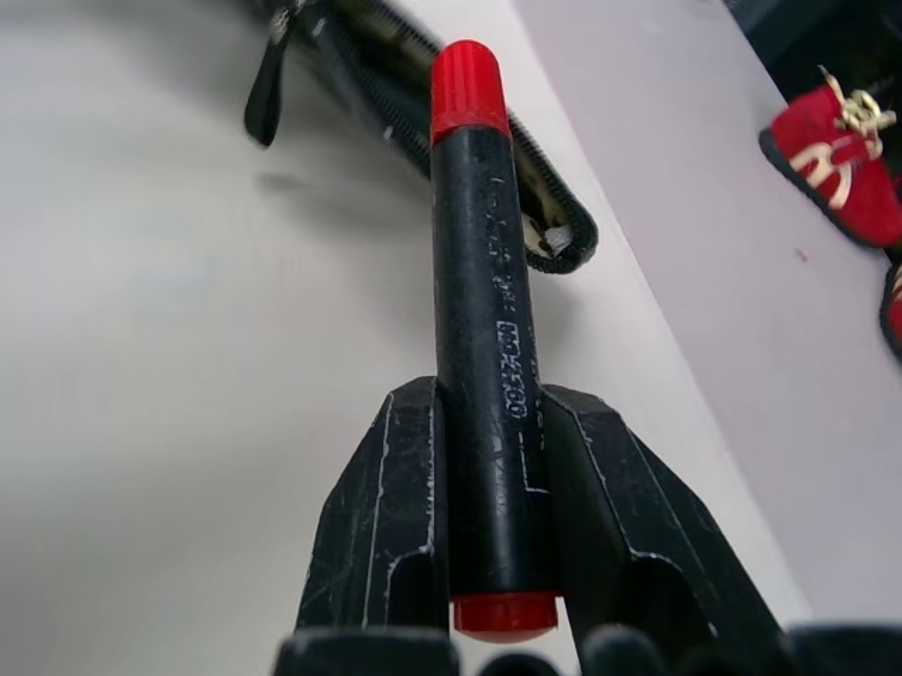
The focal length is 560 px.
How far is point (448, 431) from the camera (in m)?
0.089
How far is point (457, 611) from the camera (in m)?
0.078
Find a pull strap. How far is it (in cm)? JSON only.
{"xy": [262, 97], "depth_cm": 21.1}
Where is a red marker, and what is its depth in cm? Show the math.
Position in the image: (479, 310)
Endpoints: (436, 345), (533, 336)
Apparent span = sqrt((533 - 436)^2 + (345 - 336)^2) = 97 px
True span: about 1.7 cm
Distance = focal length * true span / apparent span = 560 * 1.7 / 97 = 9.8 cm
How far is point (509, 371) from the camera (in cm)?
9.1
